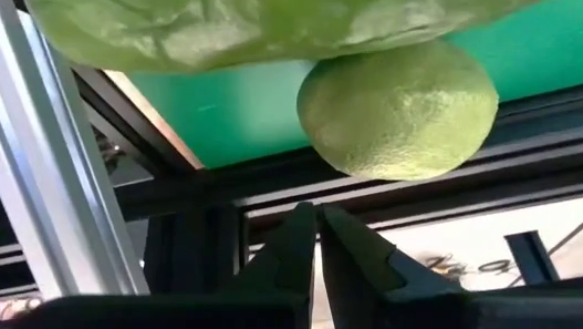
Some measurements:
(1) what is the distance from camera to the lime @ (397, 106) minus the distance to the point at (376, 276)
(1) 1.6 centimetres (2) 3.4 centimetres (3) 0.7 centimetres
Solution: (2)
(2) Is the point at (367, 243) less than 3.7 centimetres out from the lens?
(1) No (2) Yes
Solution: (1)
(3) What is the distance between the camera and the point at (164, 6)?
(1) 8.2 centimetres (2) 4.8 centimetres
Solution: (1)
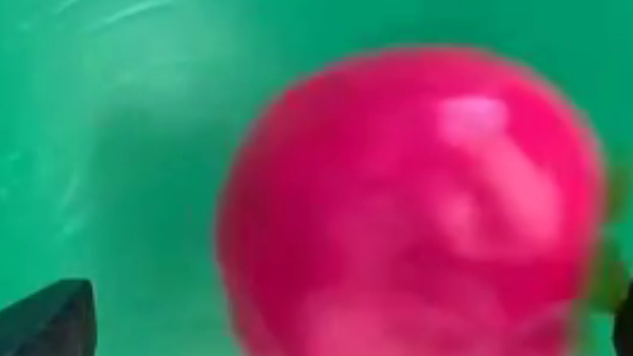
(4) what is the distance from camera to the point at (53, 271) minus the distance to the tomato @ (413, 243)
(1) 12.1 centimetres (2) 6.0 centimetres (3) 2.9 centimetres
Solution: (2)
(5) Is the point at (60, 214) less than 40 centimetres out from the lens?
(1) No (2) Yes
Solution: (2)
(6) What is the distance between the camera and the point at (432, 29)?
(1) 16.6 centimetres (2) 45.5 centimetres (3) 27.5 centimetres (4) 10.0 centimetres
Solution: (1)
